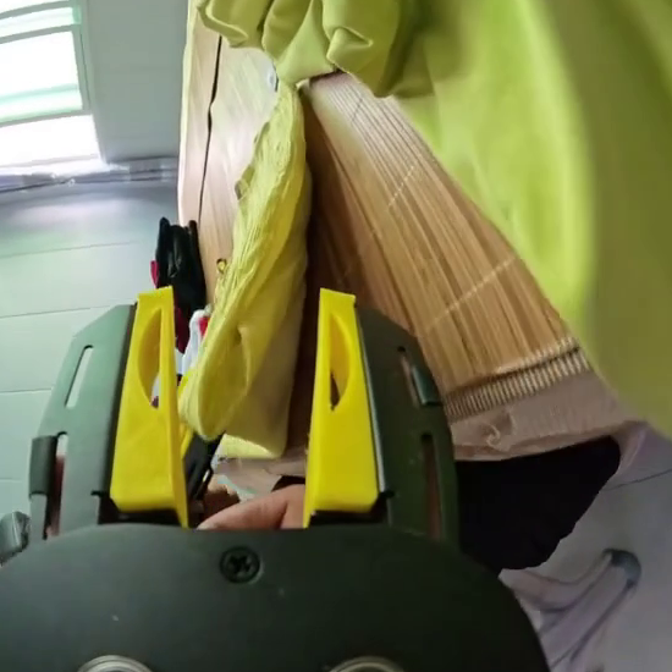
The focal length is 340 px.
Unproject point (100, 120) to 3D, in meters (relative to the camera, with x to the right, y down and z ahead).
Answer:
(-2.015, -1.957, 2.177)

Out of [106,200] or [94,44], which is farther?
[106,200]

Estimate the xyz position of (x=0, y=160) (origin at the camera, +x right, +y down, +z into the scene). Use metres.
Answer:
(-3.253, -1.764, 1.995)

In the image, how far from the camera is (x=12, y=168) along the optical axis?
208.2 cm

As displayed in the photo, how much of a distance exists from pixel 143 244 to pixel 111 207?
2.072ft

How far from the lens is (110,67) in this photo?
1.80 metres

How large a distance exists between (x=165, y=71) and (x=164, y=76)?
53 millimetres

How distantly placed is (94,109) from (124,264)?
1.48 metres

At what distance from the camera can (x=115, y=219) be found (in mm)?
2720

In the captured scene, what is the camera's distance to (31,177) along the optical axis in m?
2.21

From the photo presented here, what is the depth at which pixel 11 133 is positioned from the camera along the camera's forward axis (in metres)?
1.84

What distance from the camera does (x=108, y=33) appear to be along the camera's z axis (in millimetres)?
1543

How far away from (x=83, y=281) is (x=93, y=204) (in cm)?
94.9

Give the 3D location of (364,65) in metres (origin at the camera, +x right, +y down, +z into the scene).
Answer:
(0.026, -0.158, 0.167)

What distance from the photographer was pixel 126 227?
2734mm

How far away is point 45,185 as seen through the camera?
2.35 meters

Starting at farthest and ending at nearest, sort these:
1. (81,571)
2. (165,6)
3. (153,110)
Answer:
(153,110), (165,6), (81,571)

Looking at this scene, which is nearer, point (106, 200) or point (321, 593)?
point (321, 593)

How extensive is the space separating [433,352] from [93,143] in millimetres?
3729

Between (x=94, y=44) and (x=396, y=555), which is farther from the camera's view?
(x=94, y=44)

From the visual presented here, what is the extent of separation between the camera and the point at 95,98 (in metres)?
1.97

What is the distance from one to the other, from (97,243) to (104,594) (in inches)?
134.70

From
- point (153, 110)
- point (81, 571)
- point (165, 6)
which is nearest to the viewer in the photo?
point (81, 571)
